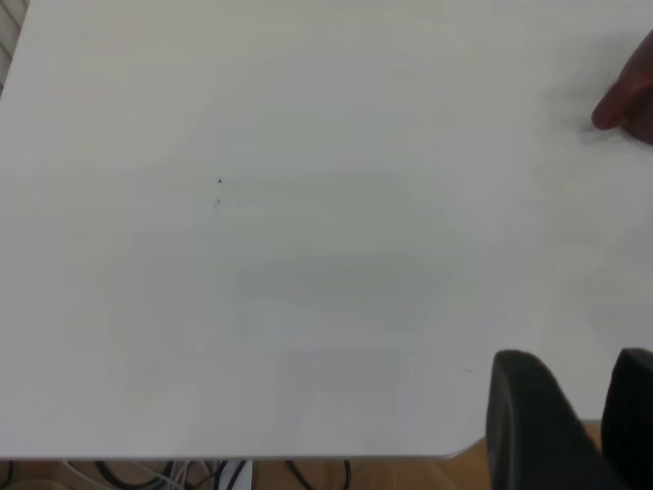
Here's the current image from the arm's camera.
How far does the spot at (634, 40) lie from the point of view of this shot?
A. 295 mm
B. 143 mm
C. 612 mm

C

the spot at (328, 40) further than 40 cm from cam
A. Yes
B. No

A

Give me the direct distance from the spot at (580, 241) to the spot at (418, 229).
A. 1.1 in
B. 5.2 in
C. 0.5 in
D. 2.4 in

B

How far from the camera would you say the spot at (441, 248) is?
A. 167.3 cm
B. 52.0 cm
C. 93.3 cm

B

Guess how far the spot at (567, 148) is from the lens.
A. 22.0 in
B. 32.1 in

A

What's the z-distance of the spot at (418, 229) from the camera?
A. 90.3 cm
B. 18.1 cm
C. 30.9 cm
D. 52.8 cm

D

